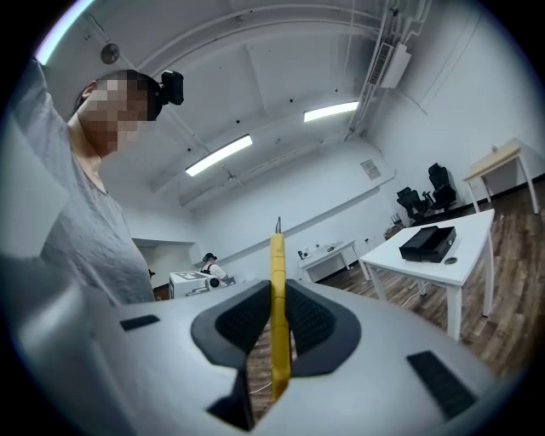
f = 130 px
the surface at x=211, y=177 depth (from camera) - 9.2 ft
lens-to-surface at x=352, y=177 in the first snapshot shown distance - 9.6 ft
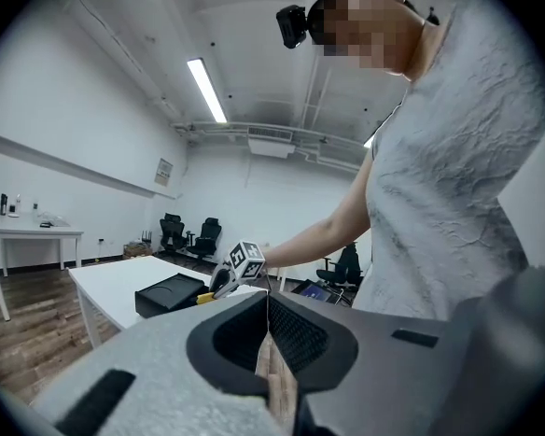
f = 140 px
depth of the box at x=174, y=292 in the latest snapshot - 1.3 ft
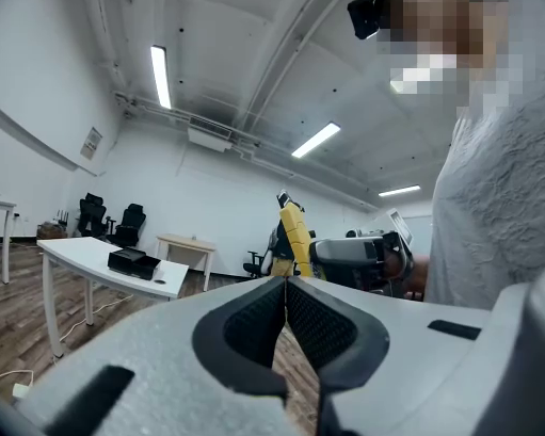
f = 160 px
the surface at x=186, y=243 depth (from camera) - 8.2 ft
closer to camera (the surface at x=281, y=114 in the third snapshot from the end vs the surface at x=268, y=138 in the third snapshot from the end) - the surface at x=281, y=114 in the third snapshot from the end
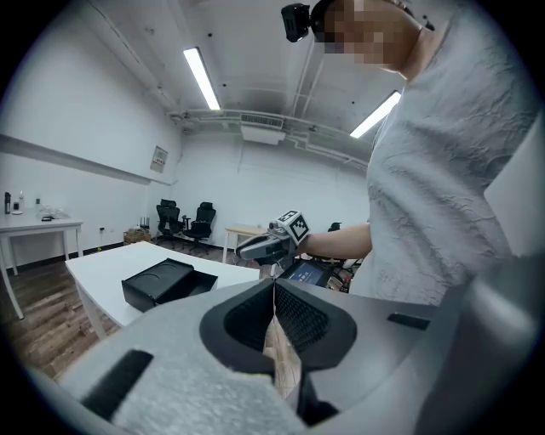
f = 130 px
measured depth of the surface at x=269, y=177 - 10.2 ft
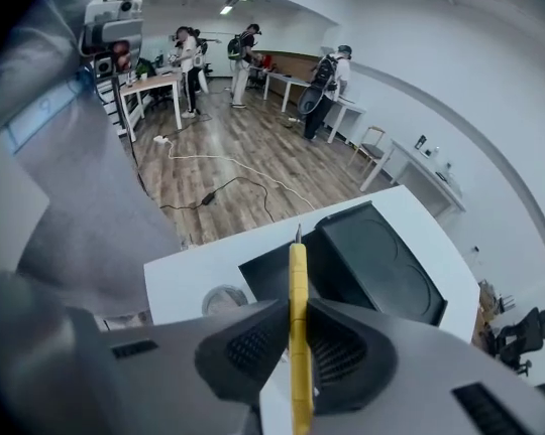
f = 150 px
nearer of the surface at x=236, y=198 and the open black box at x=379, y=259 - the open black box at x=379, y=259
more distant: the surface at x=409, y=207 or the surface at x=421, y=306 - the surface at x=409, y=207
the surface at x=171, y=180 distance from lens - 4.4 ft
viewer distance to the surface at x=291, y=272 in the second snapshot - 10.1 ft
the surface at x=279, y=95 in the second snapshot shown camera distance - 6.7 ft
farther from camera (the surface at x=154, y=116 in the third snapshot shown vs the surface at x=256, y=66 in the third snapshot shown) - the surface at x=154, y=116 in the third snapshot shown
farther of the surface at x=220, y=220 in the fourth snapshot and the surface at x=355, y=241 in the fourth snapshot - the surface at x=220, y=220 in the fourth snapshot
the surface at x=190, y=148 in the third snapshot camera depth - 11.1 ft
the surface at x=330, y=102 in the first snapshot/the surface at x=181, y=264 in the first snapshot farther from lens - the surface at x=181, y=264 in the first snapshot
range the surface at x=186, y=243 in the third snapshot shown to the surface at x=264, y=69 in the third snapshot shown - 9.9 ft
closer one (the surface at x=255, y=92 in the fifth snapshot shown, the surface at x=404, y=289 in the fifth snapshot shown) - the surface at x=404, y=289 in the fifth snapshot shown
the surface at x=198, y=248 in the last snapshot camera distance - 0.8 ft
